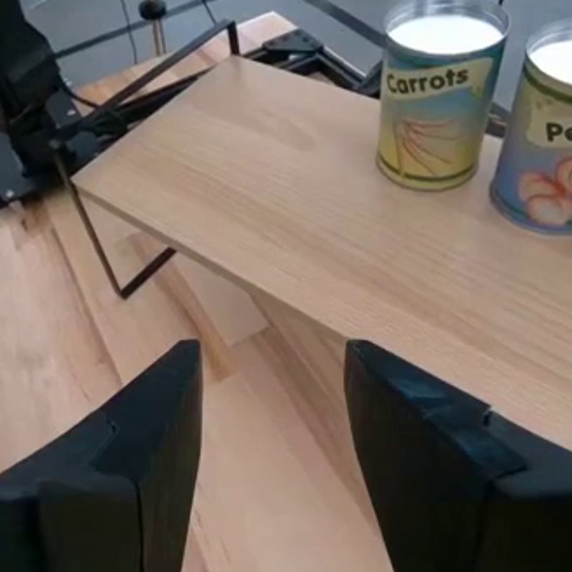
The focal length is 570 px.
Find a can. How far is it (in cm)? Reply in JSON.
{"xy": [447, 30], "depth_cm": 31.8}
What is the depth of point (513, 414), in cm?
26.8
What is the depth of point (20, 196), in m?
0.634
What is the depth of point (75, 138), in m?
0.672
